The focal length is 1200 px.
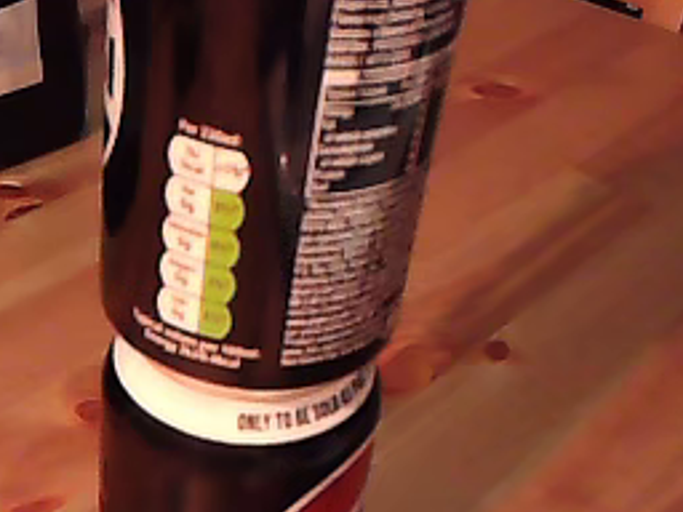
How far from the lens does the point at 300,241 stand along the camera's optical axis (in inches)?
8.55

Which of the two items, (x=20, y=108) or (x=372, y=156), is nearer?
(x=372, y=156)

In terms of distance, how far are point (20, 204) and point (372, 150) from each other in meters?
0.329

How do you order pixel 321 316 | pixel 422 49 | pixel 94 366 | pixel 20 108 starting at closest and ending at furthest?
pixel 422 49
pixel 321 316
pixel 94 366
pixel 20 108

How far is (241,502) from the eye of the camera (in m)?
0.254

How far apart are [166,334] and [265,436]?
0.032 metres

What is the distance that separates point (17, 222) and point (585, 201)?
256 millimetres

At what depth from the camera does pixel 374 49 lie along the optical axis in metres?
0.200

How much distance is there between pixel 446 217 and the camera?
1.765 ft

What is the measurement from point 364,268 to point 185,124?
46 mm

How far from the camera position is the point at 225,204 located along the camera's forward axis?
21.2 centimetres

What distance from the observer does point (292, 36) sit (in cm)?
19.5

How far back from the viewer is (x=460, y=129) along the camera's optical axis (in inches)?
24.13

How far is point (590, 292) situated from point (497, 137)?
0.435 feet

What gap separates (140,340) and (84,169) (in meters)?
0.315

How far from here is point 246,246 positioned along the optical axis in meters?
0.217

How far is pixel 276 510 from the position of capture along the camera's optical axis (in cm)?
25.7

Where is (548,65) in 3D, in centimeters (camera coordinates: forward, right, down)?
(68.8, 11.5, -10.6)

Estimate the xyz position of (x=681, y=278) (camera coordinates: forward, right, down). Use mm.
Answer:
(517, 144, 10)

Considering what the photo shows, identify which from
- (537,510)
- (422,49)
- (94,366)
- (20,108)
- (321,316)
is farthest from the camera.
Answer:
(20,108)

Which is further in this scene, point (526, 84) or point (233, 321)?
point (526, 84)

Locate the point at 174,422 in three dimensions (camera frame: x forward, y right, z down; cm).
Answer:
(24.6, -3.4, 3.4)
